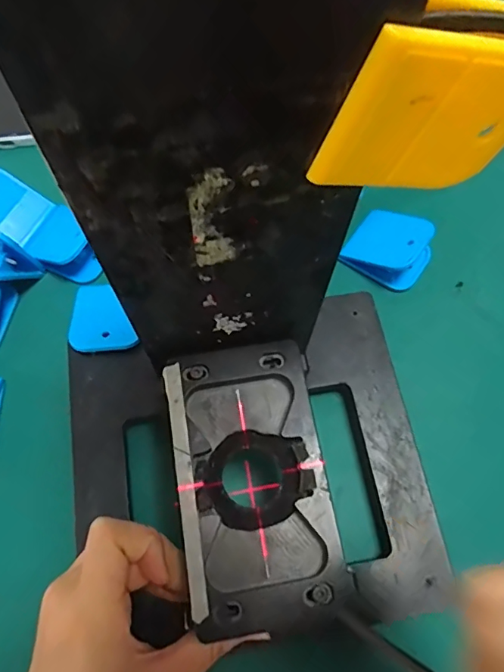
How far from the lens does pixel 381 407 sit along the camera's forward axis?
0.303 metres

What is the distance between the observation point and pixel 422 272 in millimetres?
353

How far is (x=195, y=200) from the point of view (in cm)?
15.0

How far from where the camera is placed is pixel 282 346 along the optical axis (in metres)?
0.260

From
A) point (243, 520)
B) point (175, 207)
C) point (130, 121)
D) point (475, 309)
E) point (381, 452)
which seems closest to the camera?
point (130, 121)

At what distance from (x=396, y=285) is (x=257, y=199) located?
22.0 centimetres

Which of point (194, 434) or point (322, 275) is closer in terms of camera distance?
point (322, 275)

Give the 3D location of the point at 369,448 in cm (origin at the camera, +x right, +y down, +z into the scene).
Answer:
(6.9, 6.6, 29.2)

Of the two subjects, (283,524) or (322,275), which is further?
(283,524)

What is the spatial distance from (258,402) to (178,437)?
4.6 centimetres

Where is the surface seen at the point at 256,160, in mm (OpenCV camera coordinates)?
(1, -49, 139)

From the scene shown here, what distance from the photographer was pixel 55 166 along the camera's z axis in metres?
0.127

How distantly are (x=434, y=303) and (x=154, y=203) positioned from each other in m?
0.256

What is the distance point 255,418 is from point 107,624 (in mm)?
111

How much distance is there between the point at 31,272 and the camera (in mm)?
347

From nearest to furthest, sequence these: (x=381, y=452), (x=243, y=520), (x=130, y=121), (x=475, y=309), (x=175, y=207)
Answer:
(x=130, y=121) → (x=175, y=207) → (x=243, y=520) → (x=381, y=452) → (x=475, y=309)

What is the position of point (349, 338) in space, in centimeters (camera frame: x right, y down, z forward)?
(6.3, 0.2, 31.9)

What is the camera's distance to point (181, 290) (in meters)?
0.202

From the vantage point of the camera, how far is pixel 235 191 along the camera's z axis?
149mm

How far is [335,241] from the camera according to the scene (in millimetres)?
188

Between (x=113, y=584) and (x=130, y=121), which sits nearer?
(x=130, y=121)

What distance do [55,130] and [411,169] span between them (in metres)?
0.099
